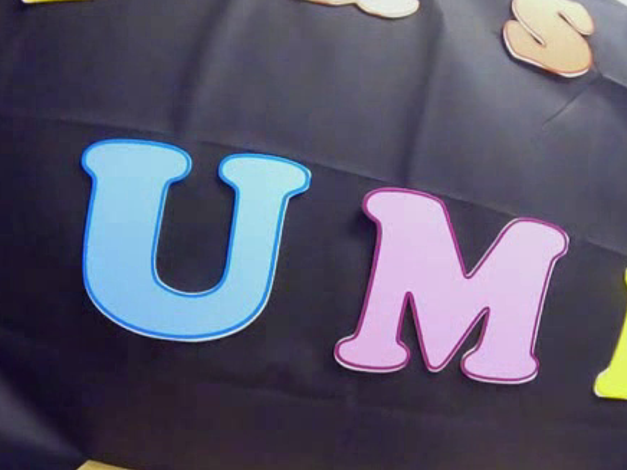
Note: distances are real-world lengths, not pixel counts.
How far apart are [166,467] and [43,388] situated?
0.276 metres

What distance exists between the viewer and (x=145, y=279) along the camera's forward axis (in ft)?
2.175

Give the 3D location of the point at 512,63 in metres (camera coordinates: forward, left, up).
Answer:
(0.748, -0.352, 0.377)

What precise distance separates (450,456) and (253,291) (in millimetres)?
478

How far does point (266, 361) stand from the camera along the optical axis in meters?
0.679

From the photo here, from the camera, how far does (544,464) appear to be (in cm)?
69.8

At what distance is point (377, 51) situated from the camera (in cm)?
72.9

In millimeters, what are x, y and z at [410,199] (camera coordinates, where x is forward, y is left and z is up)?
(709, -150, 66)

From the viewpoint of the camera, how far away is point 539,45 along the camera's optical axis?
75.5cm

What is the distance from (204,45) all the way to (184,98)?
0.116m

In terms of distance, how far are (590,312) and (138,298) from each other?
77.0cm

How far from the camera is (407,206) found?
27.79 inches

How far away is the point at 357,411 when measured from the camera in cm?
69.2

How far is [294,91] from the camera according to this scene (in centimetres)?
71.6

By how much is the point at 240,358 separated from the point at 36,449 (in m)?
0.479

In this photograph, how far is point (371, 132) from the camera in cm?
71.7

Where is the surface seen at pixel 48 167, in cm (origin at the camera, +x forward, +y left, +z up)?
(67.4, 44.1, 14.6)

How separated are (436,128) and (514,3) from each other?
0.395m
